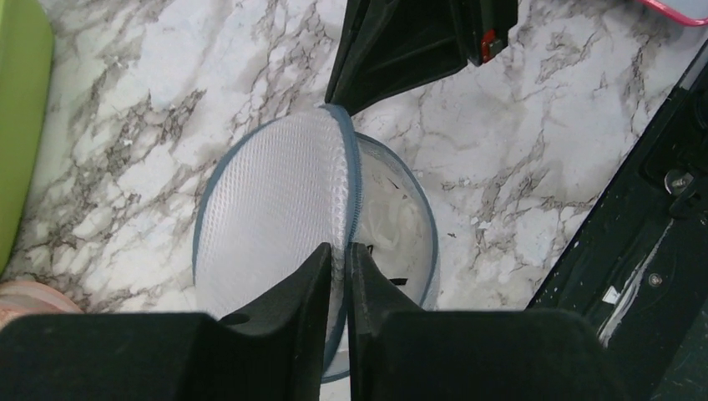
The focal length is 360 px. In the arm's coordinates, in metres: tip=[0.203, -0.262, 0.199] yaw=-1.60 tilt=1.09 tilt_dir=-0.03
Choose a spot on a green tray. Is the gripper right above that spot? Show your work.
Green tray: at (25, 31)
Spot straight below the gripper: (346, 269)
Gap right in the picture ≈ -0.289 m
Gap up in the picture ≈ 0.211 m
Picture right, in the arm's axes = (cos(yaw), sin(yaw)) = (cos(-1.60), sin(-1.60)) = (-0.029, -1.000)
Picture up, in the arm's axes = (-sin(yaw), cos(yaw)) = (1.000, -0.029)
Move = gap right × picture right + gap up × picture up = -0.289 × (-0.029, -1.000) + 0.211 × (1.000, -0.029) = (0.219, 0.283) m
Goal = tip + move = (0.203, -0.262) + (0.219, 0.283) = (0.422, 0.021) m
Distance to move = √(0.219² + 0.283²) = 0.358 m
Lined up (within 0.02 m)? 0.358 ≥ 0.02, so no
